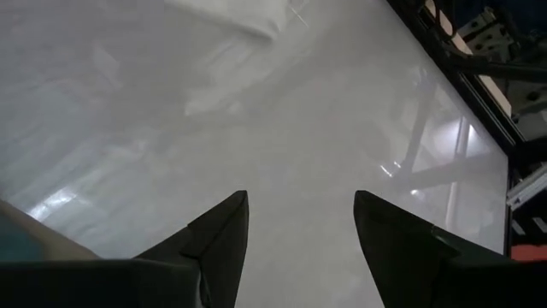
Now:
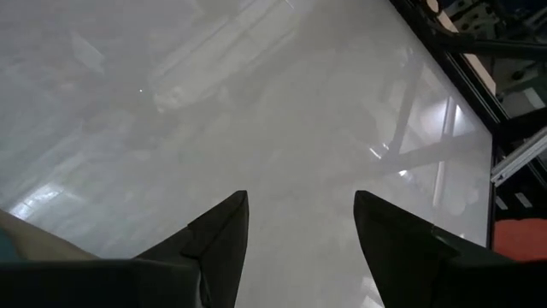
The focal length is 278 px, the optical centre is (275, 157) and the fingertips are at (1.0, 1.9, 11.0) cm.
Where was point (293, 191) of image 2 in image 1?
[302, 205]
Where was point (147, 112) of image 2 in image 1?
[159, 122]
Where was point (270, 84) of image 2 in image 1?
[282, 99]
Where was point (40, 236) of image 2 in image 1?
[60, 240]
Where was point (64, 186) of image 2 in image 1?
[77, 192]
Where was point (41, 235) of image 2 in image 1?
[60, 239]
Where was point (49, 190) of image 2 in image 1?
[63, 195]
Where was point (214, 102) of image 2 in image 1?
[225, 114]
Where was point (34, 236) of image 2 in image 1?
[55, 240]
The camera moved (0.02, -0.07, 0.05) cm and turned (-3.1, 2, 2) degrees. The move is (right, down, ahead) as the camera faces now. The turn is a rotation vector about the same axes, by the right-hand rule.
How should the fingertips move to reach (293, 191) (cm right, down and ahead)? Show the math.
Match in image 1: (302, 205)
Lens distortion: small
Corrected for the turn = (302, 205) rotated by (3.1, -2, -2) degrees = (293, 189)
Parallax in y = 189 - 191 = -2 px, too small to triangulate
Depth by eye ~ 24.7 cm
Right of the camera = (x - centre x) * depth / focal length = (293 - 275) * 24.7 / 278 = 1.6 cm
Down from the camera = (y - centre y) * depth / focal length = (191 - 157) * 24.7 / 278 = 3.0 cm
From the fingertips = (right, down, depth) - fingertips = (1.6, 3.0, 24.7) - (1.0, 1.9, 11.0) = (0.6, 1.1, 13.7) cm
Is that point where the fingertips would close? no
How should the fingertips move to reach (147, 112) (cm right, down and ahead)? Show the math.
Match in image 1: (159, 122)
Lens distortion: small
Corrected for the turn = (159, 122) rotated by (3.1, -2, -2) degrees = (145, 110)
Parallax in x = 145 - 147 = -2 px, too small to triangulate
Depth by eye ~ 19.6 cm
Right of the camera = (x - centre x) * depth / focal length = (147 - 275) * 19.6 / 278 = -9.0 cm
Down from the camera = (y - centre y) * depth / focal length = (112 - 157) * 19.6 / 278 = -3.2 cm
From the fingertips = (right, down, depth) - fingertips = (-9.0, -3.2, 19.6) - (1.0, 1.9, 11.0) = (-10.0, -5.1, 8.6) cm
Is that point where the fingertips would close? no
